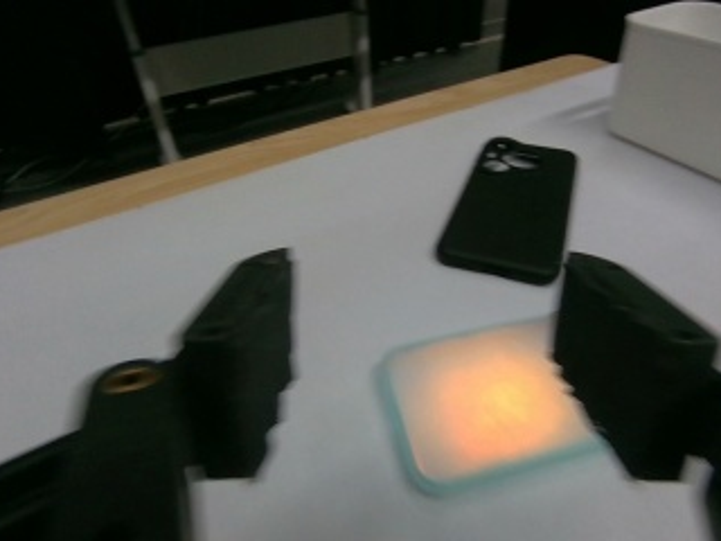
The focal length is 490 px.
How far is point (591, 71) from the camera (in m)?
0.59
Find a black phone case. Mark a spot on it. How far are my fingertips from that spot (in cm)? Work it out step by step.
Where the fingertips would meet: at (422, 303), depth ≈ 11.4 cm
Black phone case: at (505, 231), depth ≈ 31.5 cm
Forward = object depth − fingertip depth = 31.5 − 11.4 = 20.1 cm
Right of the fingertips ≈ 7.1 cm
Down from the fingertips ≈ -3.3 cm
Distance = √(forward² + right² + down²) = √(20.1² + 7.1² + (-3.3)²) = 21.6 cm
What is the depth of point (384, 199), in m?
0.36
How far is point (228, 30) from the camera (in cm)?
154.8
